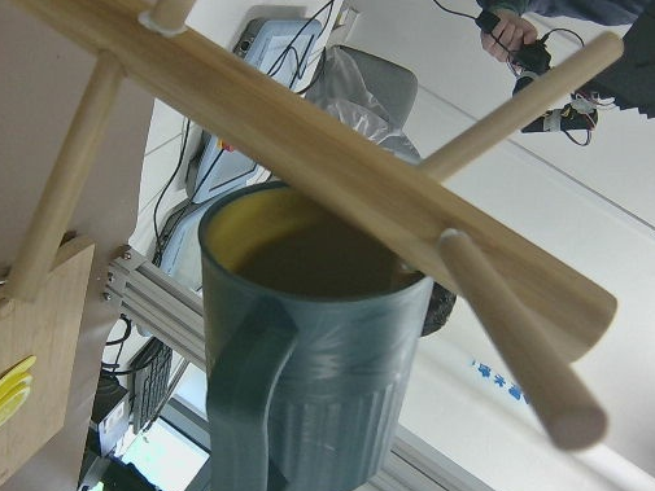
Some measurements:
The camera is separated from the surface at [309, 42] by 98 cm.
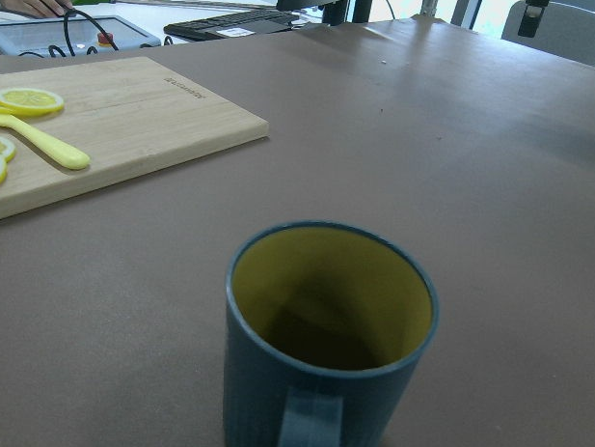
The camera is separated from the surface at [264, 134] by 49 cm.
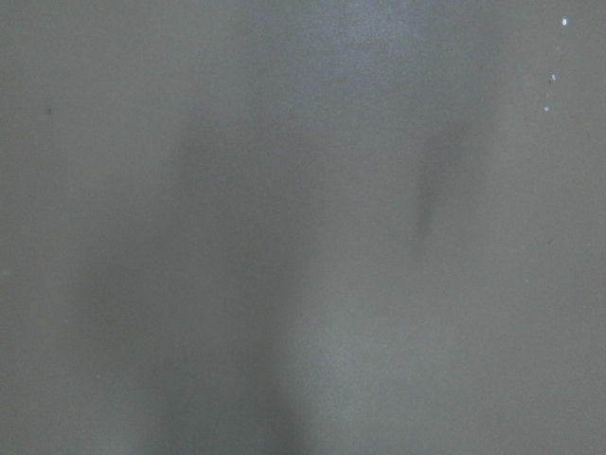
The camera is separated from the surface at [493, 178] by 24 cm.
